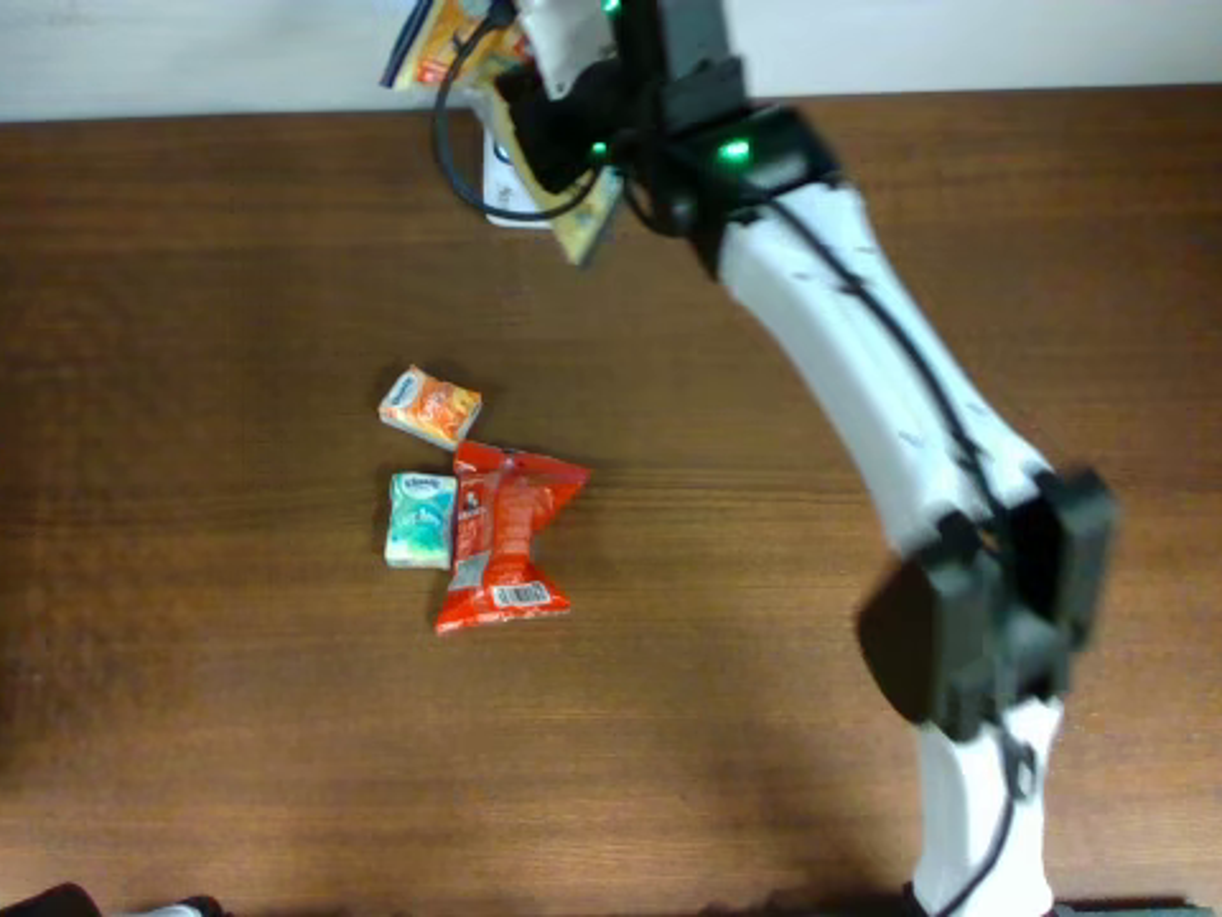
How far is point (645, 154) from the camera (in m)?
0.610
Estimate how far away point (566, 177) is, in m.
0.726
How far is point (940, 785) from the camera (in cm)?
61.0
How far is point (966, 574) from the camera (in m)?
0.478
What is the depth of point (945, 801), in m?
0.612
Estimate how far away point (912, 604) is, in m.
0.505
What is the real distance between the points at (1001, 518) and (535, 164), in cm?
35.1
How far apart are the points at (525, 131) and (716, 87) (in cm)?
13.5
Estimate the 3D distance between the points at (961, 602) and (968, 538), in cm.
2.7
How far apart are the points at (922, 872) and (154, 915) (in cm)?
43.7
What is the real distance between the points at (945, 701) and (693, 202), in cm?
26.5
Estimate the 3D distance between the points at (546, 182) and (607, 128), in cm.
6.7
